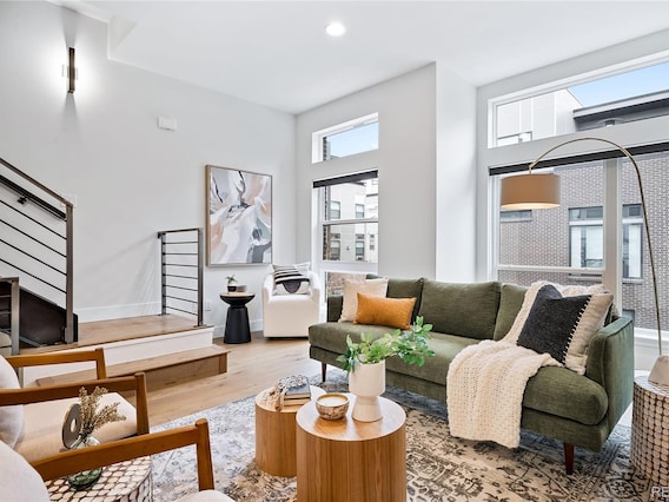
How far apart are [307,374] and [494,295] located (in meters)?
1.73

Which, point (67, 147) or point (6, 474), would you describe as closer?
point (6, 474)

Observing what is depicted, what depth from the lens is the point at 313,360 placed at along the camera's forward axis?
360 centimetres

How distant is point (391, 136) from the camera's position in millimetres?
4393

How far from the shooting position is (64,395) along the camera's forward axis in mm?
1534

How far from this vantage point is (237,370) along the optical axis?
11.7ft

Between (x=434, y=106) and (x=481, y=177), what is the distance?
39.6 inches

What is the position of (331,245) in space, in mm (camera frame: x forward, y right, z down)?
(5393, -33, -74)

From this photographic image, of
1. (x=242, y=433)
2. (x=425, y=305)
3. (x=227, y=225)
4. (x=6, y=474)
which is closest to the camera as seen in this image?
(x=6, y=474)

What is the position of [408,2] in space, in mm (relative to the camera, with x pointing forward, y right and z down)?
(3003, 580, -1940)

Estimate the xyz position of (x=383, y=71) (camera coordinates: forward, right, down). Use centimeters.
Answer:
(419, 54, -195)

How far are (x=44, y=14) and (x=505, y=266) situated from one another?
16.8ft

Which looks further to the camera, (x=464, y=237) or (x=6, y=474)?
(x=464, y=237)

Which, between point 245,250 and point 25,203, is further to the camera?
point 245,250

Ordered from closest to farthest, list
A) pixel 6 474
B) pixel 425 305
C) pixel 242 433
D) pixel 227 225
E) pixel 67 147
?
pixel 6 474
pixel 242 433
pixel 425 305
pixel 67 147
pixel 227 225

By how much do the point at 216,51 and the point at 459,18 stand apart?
2.31 m

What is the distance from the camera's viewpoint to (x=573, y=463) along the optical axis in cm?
193

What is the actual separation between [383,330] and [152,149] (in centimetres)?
324

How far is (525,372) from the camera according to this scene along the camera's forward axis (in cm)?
202

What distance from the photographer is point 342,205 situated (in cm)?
524

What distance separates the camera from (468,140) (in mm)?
4297

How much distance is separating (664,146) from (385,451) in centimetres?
347

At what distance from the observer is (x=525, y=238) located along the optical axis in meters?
4.04
